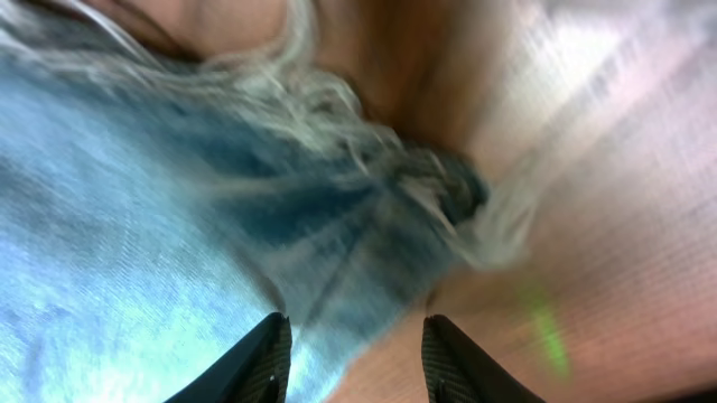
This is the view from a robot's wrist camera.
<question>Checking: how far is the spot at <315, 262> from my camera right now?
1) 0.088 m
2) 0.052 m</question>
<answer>1</answer>
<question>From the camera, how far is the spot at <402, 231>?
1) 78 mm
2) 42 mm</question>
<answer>1</answer>
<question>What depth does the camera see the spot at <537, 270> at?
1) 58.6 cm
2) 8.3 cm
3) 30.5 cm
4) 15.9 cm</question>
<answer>2</answer>
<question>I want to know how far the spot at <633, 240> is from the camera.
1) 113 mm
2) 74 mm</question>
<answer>2</answer>
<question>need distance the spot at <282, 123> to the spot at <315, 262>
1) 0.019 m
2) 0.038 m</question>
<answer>2</answer>
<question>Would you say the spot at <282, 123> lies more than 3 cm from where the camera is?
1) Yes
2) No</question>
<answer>1</answer>
